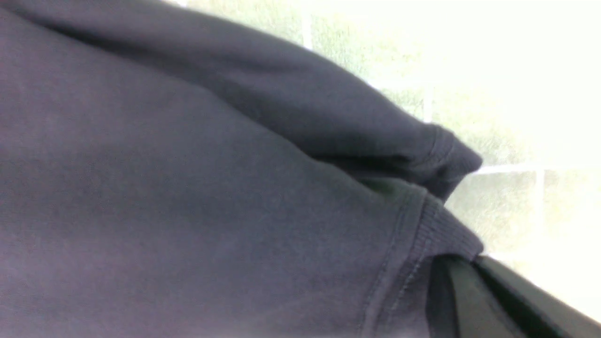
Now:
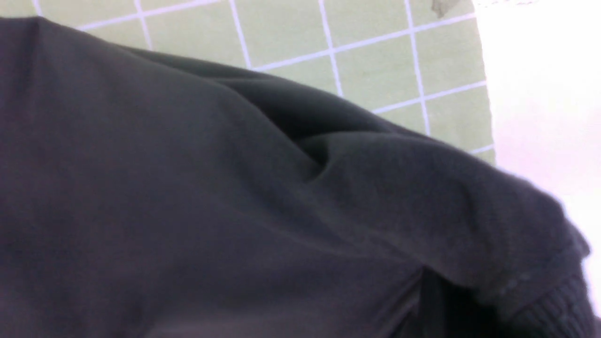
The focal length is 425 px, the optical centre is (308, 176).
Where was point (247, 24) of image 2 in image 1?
out of view
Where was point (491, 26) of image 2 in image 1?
out of view
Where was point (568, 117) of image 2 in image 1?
out of view
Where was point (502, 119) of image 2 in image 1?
out of view
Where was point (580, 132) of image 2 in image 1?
out of view
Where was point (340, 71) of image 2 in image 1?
out of view
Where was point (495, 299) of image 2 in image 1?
on the gripper
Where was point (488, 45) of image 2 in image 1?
out of view
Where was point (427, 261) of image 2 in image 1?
on the gripper
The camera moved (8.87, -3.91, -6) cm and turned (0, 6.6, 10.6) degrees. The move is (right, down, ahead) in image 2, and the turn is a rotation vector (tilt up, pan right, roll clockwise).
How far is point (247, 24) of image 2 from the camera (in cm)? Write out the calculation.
Same point in image 1: out of view, so can't triangulate
Depth by eye: about 23.1 cm
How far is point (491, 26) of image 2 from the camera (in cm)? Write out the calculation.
Same point in image 1: out of view, so can't triangulate
Depth by eye: about 25.5 cm
